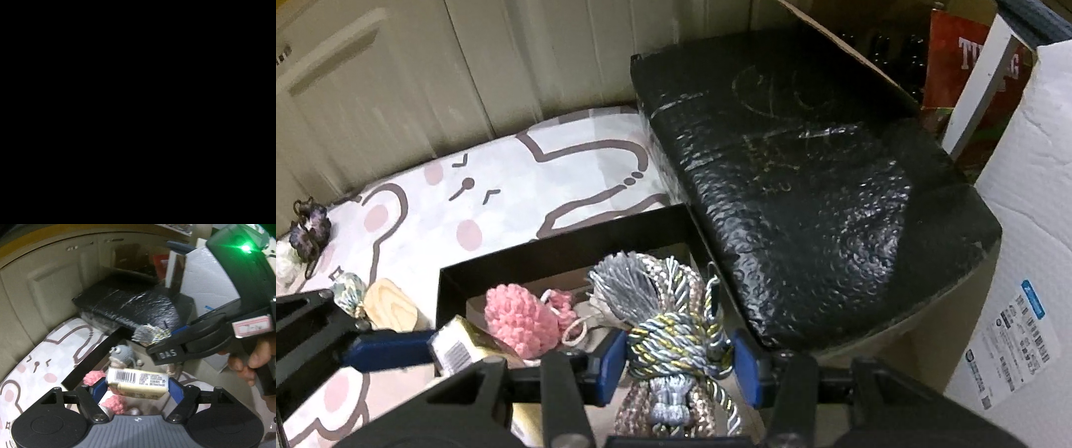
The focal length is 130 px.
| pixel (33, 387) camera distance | 25.2 cm |
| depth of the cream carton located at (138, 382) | 13.6 cm |
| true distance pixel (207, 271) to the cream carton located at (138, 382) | 38.0 cm |
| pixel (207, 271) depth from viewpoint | 29.7 cm |
